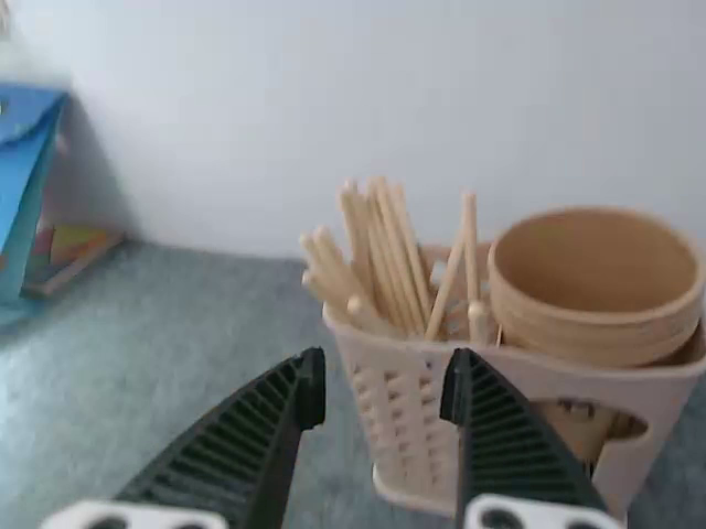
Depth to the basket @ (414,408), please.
Approximately 230 mm.
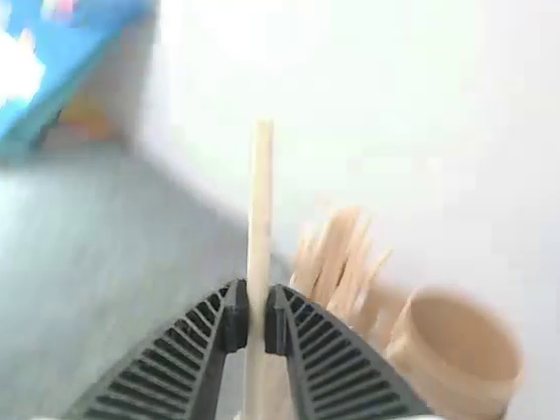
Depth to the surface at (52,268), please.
Approximately 433 mm.
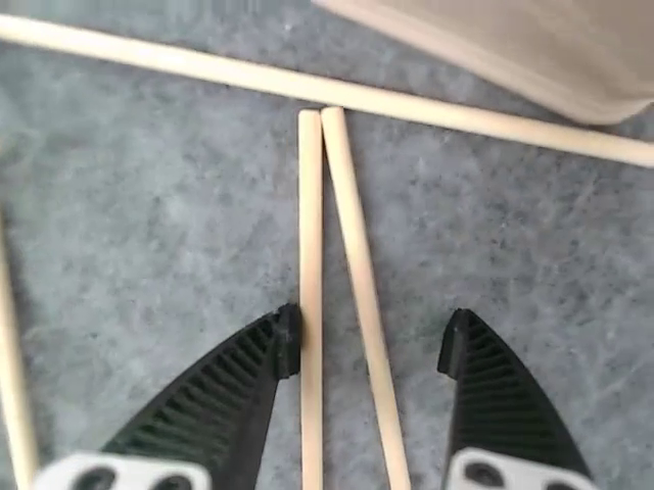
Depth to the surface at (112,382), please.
Approximately 123 mm.
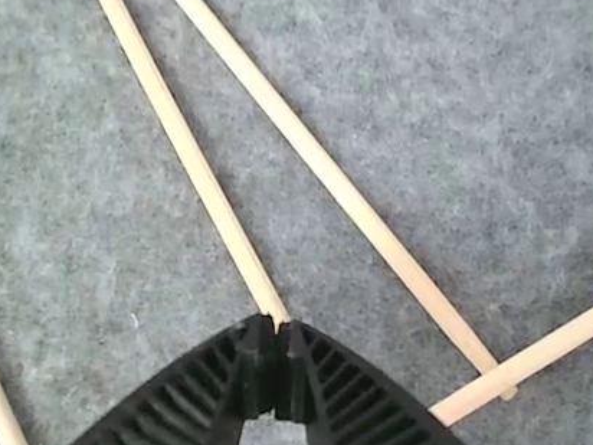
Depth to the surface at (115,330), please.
Approximately 168 mm.
